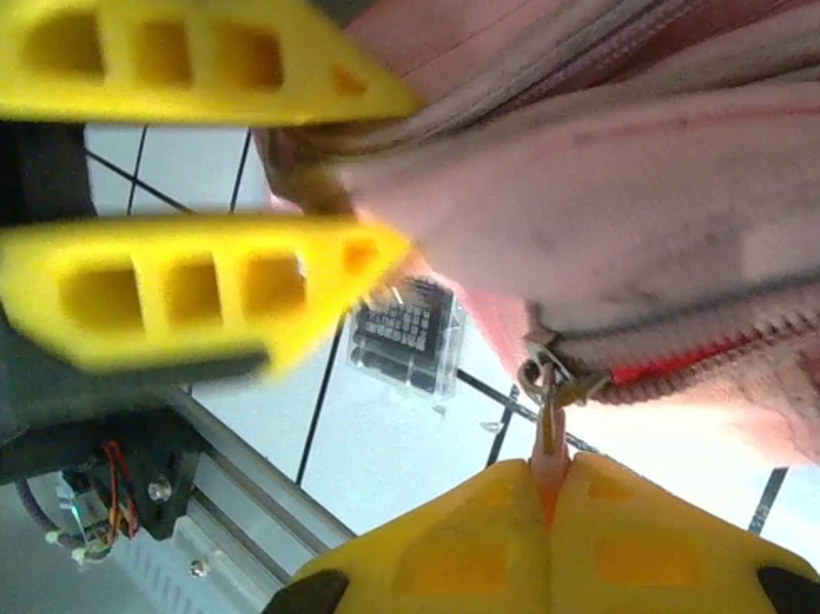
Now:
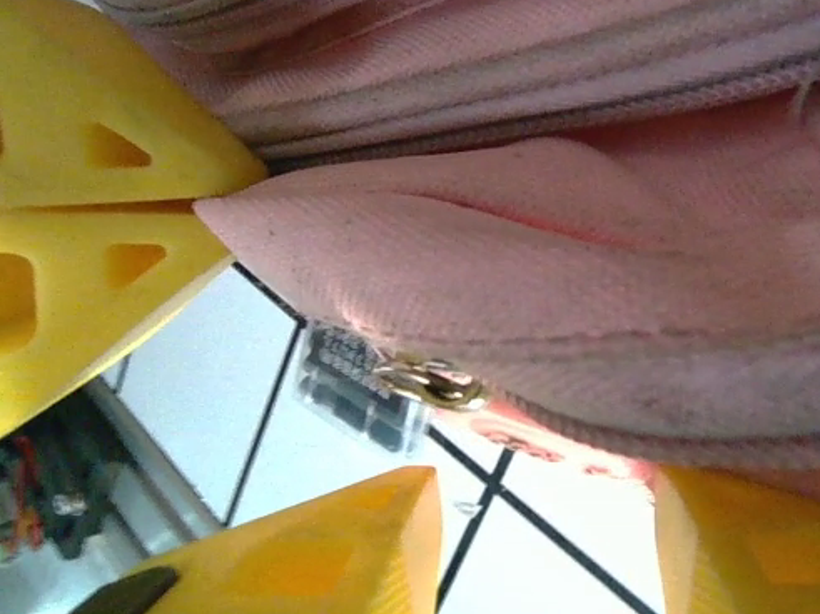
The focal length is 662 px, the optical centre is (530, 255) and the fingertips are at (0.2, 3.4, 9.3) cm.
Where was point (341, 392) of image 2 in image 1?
[386, 354]
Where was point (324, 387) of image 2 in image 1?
[372, 353]
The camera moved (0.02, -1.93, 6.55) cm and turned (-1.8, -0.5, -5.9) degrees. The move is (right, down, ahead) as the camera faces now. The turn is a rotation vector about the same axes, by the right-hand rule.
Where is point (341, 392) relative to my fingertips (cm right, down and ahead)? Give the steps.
Same point in image 1: (386, 354)
Lens distortion: small
Corrected for the turn = (386, 354) rotated by (1.8, 0.5, 5.9) degrees = (384, 318)
Disparity in y = 318 − 392 = -74 px
Pixels from centre = 318 − 255 = 63 px
Depth = (focal length × move down − pixels from centre × move ahead) ÷ disparity = (662 × (-1.93) − 63 × 6.55) ÷ (-74) = (-1277.66 − 412.65) ÷ (-74) = -1690.31 ÷ (-74) = 22.8 cm
Right of the camera = (x − centre x) × depth ÷ focal length = (341 − 530) × 22.8 ÷ 662 = -6.5 cm
Down from the camera = (y − centre y) × depth ÷ focal length = (392 − 255) × 22.8 ÷ 662 = 4.7 cm
Offset = (right, down, depth) − fingertips = (-6.5, 4.7, 22.8) − (0.2, 3.4, 9.3) = (-6.7, 1.3, 13.5) cm
If I closed now, would that point be between the fingertips? no
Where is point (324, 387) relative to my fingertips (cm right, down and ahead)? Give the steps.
Same point in image 1: (372, 353)
Lens distortion: small
Corrected for the turn = (372, 353) rotated by (1.8, 0.5, 5.9) degrees = (371, 315)
Disparity in y = 315 − 387 = -72 px
Pixels from centre = 315 − 255 = 60 px
Depth = (focal length × move down − pixels from centre × move ahead) ÷ disparity = (662 × (-1.93) − 60 × 6.55) ÷ (-72) = (-1277.66 − 393) ÷ (-72) = -1670.66 ÷ (-72) = 23.2 cm
Right of the camera = (x − centre x) × depth ÷ focal length = (324 − 530) × 23.2 ÷ 662 = -7.2 cm
Down from the camera = (y − centre y) × depth ÷ focal length = (387 − 255) × 23.2 ÷ 662 = 4.6 cm
Offset = (right, down, depth) − fingertips = (-7.2, 4.6, 23.2) − (0.2, 3.4, 9.3) = (-7.4, 1.2, 13.9) cm
If I closed now, would that point be between the fingertips? no
